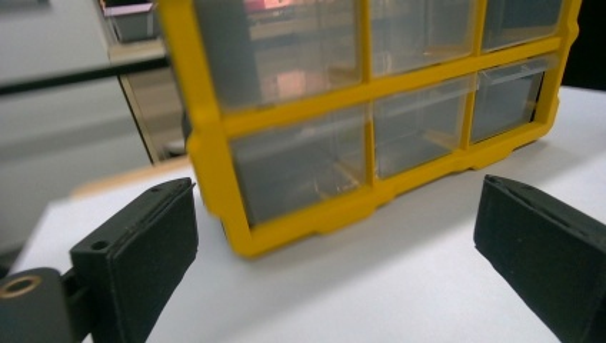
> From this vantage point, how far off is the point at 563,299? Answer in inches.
2.7 inches, roughly.
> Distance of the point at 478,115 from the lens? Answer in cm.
Somewhere near 32.7 centimeters.
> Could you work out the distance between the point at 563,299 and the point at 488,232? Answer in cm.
About 2.5 centimeters, straight-line.
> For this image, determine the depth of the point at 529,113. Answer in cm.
Approximately 36.5 centimeters.
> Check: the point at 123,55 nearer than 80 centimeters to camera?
No
